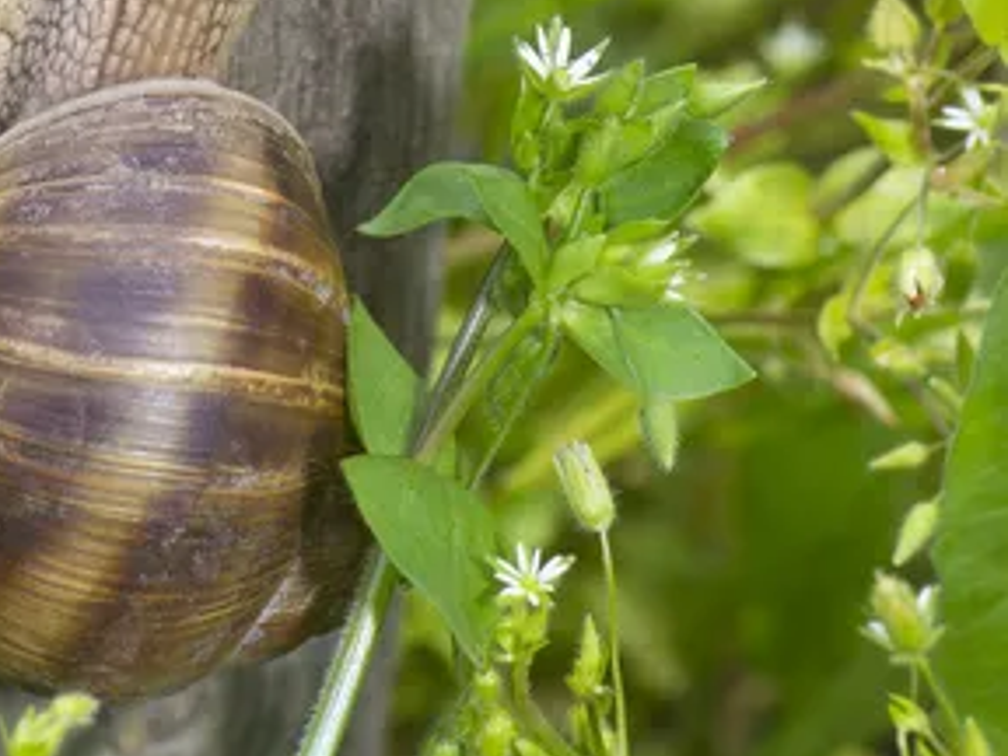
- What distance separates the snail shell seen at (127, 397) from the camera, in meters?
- 0.23m or so.
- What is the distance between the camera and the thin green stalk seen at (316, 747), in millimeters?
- 238mm, roughly.
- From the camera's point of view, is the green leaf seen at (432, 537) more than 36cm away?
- no
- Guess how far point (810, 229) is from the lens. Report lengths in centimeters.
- 30cm from the camera.
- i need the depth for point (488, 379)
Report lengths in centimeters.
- Estimated at 24cm.
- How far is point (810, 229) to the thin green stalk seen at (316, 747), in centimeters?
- Close to 8cm.
